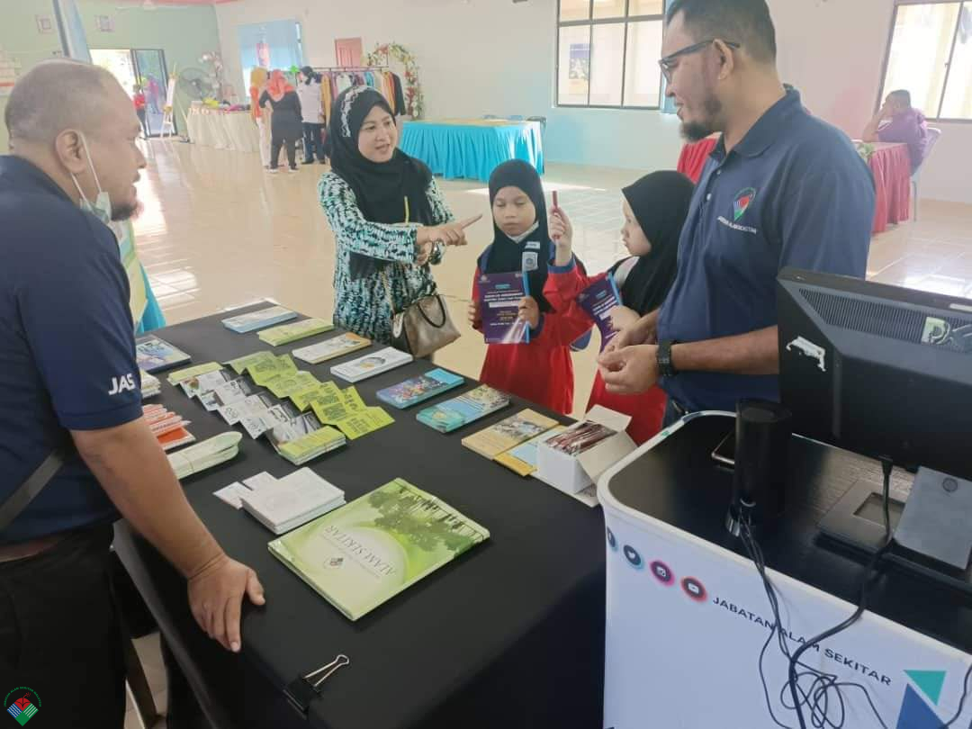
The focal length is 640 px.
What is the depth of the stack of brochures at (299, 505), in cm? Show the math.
Opposite edges: (242, 504), (345, 500)
True size ≈ 19.1 cm
Size in the image = sqrt((345 - 242)^2 + (504 - 500)^2) = 103 px
Distance = focal length * true size / size in the image = 640 * 19.1 / 103 = 118.7 cm
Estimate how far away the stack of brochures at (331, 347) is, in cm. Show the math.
Opposite edges: (299, 359), (364, 338)
True size ≈ 20.4 cm
Size in the image = sqrt((364 - 299)^2 + (359 - 338)^2) = 68 px
Distance = focal length * true size / size in the image = 640 * 20.4 / 68 = 192.0 cm
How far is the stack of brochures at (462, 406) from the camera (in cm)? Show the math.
Opposite edges: (426, 425), (503, 393)
True size ≈ 20.1 cm
Size in the image = sqrt((503 - 426)^2 + (425 - 393)^2) = 83 px
Distance = focal length * true size / size in the image = 640 * 20.1 / 83 = 155.0 cm
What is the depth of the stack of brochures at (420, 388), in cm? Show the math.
Opposite edges: (384, 403), (457, 374)
True size ≈ 20.3 cm
Size in the image = sqrt((457 - 384)^2 + (403 - 374)^2) = 79 px
Distance = focal length * true size / size in the image = 640 * 20.3 / 79 = 164.5 cm
